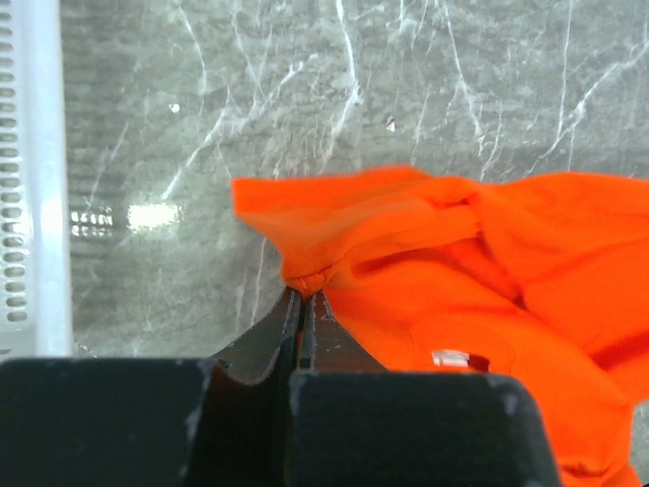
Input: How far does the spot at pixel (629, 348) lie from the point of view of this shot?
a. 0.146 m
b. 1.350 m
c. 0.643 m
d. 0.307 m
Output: d.
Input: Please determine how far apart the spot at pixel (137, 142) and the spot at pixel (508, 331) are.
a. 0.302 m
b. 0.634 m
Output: a.
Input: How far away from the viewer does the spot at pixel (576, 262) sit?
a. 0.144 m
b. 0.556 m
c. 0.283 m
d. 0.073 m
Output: c.
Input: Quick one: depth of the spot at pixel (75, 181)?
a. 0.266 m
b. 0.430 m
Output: a.
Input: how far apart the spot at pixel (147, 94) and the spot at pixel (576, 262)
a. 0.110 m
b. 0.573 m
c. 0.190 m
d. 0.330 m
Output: d.
